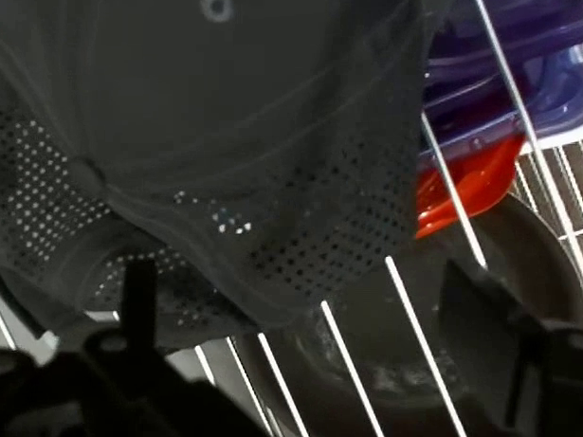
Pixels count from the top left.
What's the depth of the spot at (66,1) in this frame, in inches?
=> 6.9in
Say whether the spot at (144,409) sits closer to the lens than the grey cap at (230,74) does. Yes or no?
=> Yes
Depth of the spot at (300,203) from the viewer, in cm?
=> 18.8cm
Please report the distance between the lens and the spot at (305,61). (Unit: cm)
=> 17.8cm
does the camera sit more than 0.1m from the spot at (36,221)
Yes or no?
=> Yes
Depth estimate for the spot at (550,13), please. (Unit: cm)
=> 35.3cm
